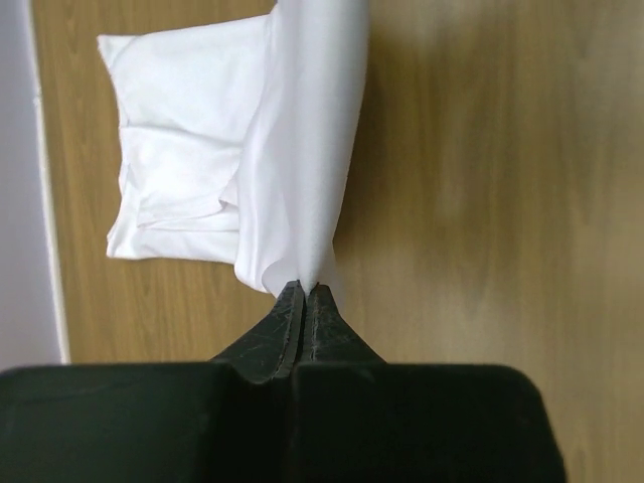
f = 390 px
Input: What is the true 3D distance from the spot at pixel (180, 357) to the spot at pixel (502, 332)?
Output: 11.8 in.
Input: Camera-to-spot at pixel (381, 337) range?
Output: 12.0 in.
Input: What's the 3D distance the spot at pixel (36, 337) to the spot at pixel (381, 337)?
Output: 16.4 in.
Input: What is the distance between the camera and the spot at pixel (392, 156)?
Output: 11.2 in.
